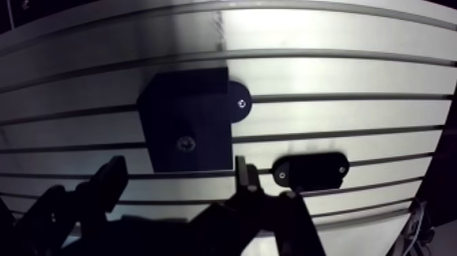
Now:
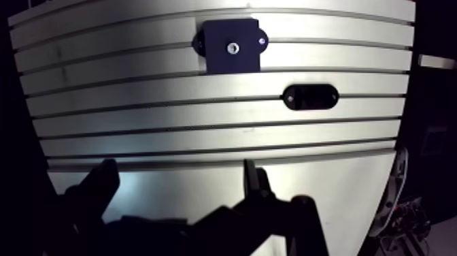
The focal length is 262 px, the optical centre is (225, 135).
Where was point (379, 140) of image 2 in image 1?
[391, 203]
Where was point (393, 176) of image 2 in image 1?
[403, 236]
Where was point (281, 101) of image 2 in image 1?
[271, 175]
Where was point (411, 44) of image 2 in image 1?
[451, 92]
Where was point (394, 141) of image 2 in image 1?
[409, 202]
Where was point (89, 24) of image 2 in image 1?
[17, 79]
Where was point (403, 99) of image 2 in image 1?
[429, 158]
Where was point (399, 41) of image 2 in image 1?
[436, 90]
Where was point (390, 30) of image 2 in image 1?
[428, 75]
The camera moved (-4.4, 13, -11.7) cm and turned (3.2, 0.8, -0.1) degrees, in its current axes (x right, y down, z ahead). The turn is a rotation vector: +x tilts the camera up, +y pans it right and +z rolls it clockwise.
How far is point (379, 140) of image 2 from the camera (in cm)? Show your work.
In image 1: (391, 203)
Lens distortion: too large to triangulate
Depth by eye: about 49.3 cm
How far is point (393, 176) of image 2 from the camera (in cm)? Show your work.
In image 1: (403, 236)
Lens distortion: too large to triangulate
Depth by eye: about 52.5 cm
